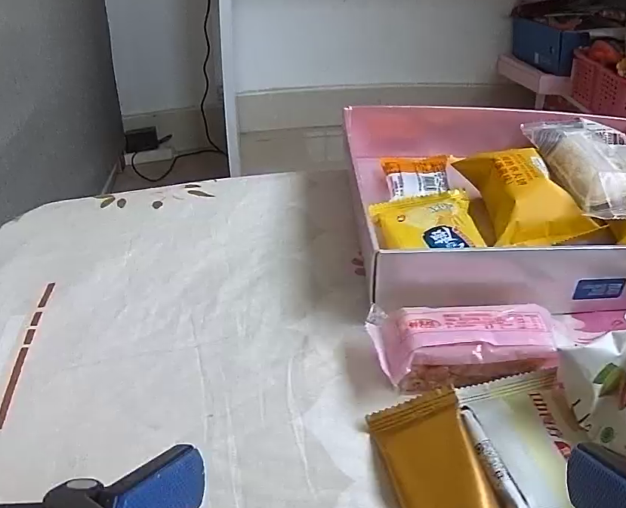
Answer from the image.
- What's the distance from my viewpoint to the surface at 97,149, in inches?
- Around 37.1 in.
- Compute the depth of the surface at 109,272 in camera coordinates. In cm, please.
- The camera is 33.3 cm from the surface at 109,272.
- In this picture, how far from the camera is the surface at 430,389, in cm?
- Its depth is about 25.2 cm.
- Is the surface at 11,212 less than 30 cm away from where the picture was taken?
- No.
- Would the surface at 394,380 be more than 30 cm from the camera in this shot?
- No.
